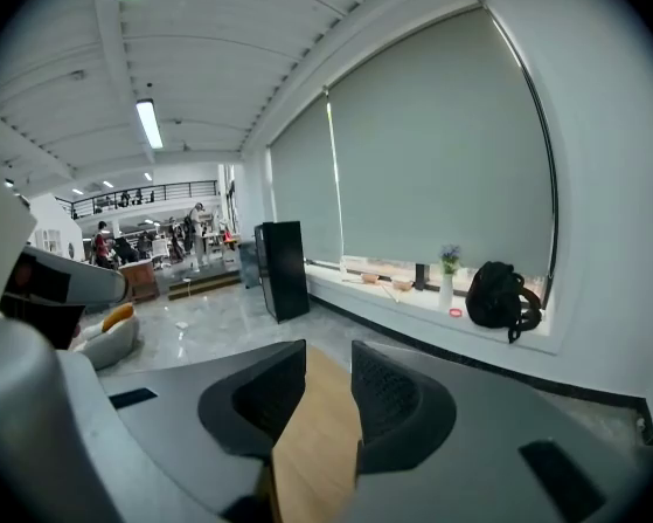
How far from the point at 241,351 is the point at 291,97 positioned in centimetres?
287.6

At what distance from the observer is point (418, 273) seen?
51.48 inches

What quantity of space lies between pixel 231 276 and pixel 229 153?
8.926 ft

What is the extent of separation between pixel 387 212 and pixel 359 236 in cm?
39.4

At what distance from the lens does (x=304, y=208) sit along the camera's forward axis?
7.637 ft

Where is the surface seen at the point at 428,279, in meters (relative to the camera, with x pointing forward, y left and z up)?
(1.323, -0.830, -0.147)

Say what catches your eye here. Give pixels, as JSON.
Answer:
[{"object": "black backpack", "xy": [504, 296]}]

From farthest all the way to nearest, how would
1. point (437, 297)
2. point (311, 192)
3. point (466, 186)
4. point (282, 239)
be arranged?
point (311, 192) > point (282, 239) > point (437, 297) > point (466, 186)

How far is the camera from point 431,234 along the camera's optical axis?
1.141 m

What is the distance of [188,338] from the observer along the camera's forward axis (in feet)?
4.919

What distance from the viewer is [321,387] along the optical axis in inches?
20.84

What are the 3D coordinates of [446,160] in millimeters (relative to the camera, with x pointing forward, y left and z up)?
(921, -787, 652)

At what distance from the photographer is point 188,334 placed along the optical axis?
1.584m

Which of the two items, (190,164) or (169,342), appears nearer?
(169,342)

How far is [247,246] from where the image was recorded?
2.899 m

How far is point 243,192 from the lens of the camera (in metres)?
3.836

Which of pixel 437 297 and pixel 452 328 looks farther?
pixel 437 297

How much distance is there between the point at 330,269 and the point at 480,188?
5.790ft
